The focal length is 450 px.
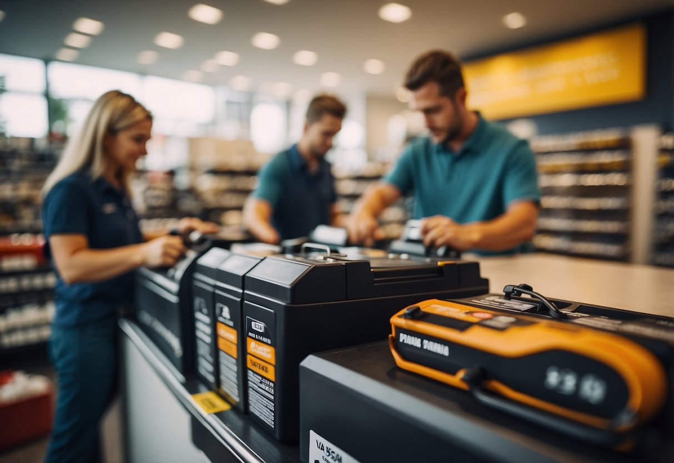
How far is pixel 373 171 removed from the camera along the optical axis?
1055 centimetres

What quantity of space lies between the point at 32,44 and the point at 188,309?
8.62m

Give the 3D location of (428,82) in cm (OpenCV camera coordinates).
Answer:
(39, -63, 191)

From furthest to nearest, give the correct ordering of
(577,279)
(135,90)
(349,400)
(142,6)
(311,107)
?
(135,90) → (142,6) → (311,107) → (577,279) → (349,400)

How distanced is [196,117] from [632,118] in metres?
8.84

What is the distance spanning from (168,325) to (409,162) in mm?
1422

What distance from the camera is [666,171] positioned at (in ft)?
19.9

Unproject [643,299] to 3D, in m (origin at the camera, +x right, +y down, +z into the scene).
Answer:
(0.73, 0.16, 1.07)

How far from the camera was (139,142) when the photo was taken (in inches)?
69.0

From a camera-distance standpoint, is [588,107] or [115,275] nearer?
[115,275]

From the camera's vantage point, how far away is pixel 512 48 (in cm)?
774

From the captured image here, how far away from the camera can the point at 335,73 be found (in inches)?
380

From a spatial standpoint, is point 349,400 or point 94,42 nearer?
point 349,400

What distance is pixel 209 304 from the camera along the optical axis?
102cm

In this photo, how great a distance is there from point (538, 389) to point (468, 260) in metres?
0.56

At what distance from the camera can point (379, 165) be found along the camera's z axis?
10.6 metres

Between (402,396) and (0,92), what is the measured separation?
4420mm

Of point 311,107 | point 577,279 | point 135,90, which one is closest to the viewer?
point 577,279

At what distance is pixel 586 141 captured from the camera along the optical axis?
670 cm

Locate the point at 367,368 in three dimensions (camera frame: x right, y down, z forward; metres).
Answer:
(0.04, 0.20, 0.66)

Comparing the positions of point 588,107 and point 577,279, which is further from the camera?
point 588,107

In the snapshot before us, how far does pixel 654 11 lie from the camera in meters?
6.22

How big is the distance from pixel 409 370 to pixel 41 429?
3338 mm
